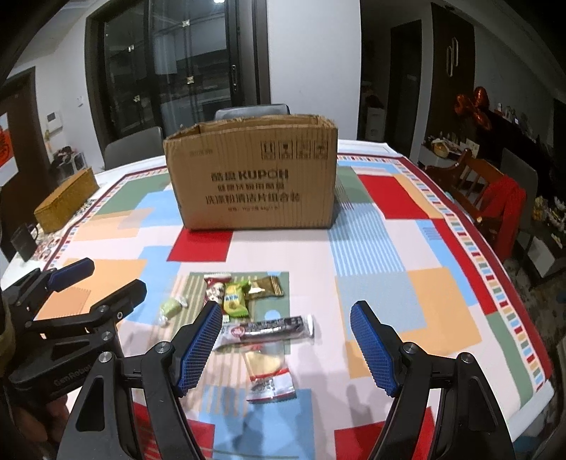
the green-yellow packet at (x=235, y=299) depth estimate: 21.6 centimetres
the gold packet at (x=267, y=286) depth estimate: 24.3 centimetres
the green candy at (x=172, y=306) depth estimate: 22.3 centimetres
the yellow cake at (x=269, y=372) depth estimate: 16.9 centimetres
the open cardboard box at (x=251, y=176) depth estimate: 26.8 centimetres
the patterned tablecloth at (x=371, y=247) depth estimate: 29.6 centimetres
